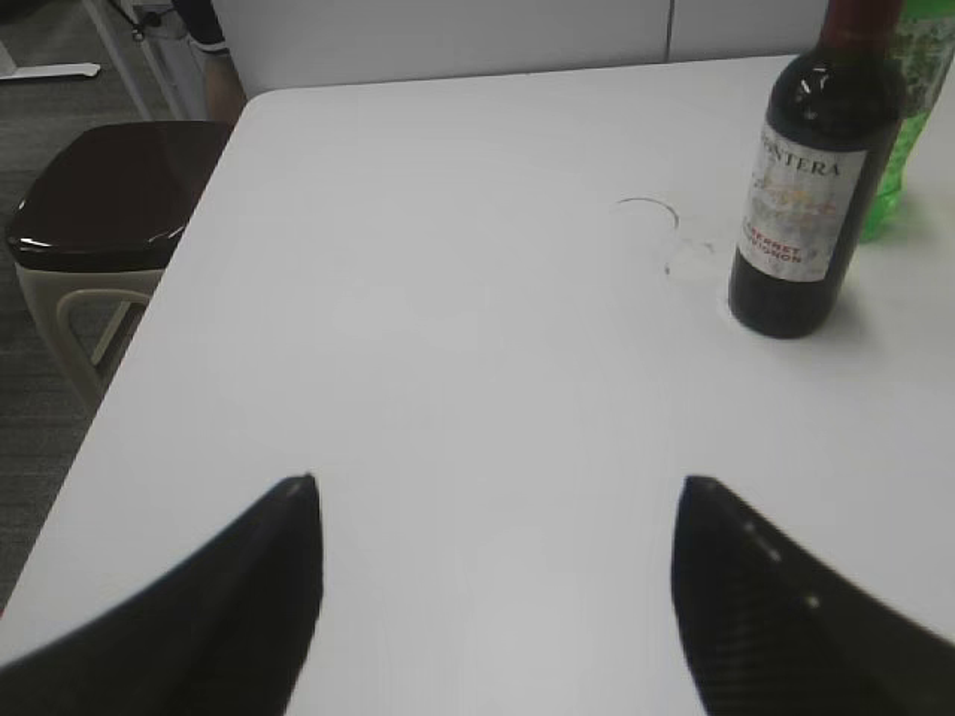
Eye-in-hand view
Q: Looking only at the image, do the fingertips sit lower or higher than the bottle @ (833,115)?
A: lower
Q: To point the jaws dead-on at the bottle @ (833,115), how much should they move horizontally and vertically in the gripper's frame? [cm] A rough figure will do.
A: right: 15cm, up: 5cm
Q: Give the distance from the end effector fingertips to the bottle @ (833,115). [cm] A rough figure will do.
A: 29cm
